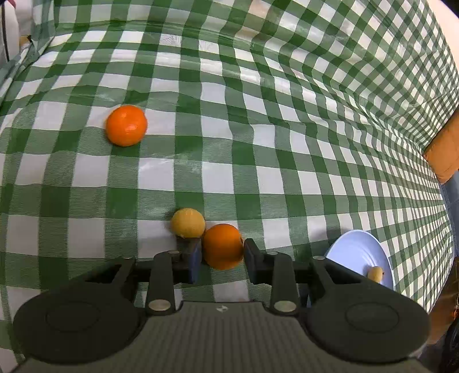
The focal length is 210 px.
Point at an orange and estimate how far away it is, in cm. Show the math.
Location: (223, 246)
Edge pixels: (222, 223), (222, 270)
Size in pixels = 270 - 223 = 47 px
True size ≈ 3.5 cm
Distance = focal length * true size / size in pixels = 210 * 3.5 / 47 = 15.6 cm
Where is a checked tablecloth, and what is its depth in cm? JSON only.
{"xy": [258, 120], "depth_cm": 26.5}
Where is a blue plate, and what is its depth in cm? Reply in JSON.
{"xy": [358, 249], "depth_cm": 24.9}
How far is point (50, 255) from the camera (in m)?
0.121
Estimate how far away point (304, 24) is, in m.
0.284
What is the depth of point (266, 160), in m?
0.245
